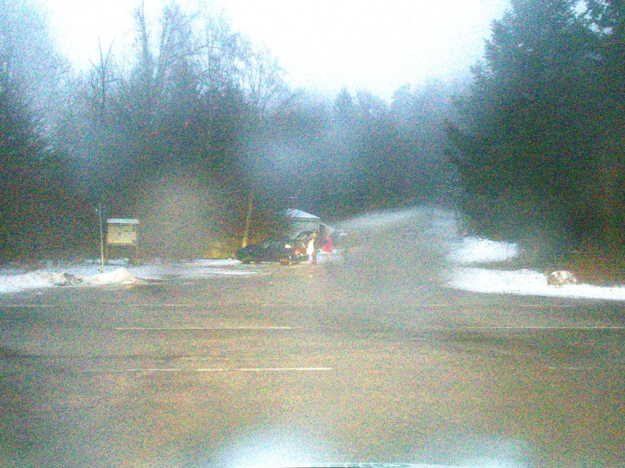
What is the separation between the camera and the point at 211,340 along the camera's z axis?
364 inches

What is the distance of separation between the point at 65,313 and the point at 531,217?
2914 centimetres

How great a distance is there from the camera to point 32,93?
25.9 meters

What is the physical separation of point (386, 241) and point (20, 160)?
53.5 meters

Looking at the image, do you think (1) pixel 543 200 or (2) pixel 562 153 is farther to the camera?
(1) pixel 543 200

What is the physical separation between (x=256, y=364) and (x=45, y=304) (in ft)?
26.9

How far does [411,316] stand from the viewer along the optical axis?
39.9 feet

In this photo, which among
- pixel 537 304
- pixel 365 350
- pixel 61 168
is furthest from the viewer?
pixel 61 168

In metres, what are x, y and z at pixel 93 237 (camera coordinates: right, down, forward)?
(-10.22, 0.15, 29.72)

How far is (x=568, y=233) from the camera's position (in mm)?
39817

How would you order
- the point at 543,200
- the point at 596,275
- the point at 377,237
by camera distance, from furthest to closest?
1. the point at 377,237
2. the point at 543,200
3. the point at 596,275

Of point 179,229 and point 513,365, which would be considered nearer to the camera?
point 513,365

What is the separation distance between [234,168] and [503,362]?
1165 inches

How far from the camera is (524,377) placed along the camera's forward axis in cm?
693

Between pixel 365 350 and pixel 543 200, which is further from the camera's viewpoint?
pixel 543 200

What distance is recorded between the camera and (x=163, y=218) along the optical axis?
117 ft

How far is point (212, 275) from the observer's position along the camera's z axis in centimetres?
2739

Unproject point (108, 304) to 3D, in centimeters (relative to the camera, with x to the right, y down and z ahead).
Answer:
(-463, 152, 1448)

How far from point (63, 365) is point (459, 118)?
3289cm

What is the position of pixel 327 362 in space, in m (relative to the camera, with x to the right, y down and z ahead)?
(0.19, 1.54, 7.91)

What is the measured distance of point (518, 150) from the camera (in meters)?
34.1

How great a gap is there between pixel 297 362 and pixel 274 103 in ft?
112

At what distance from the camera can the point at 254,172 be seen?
41.4 metres
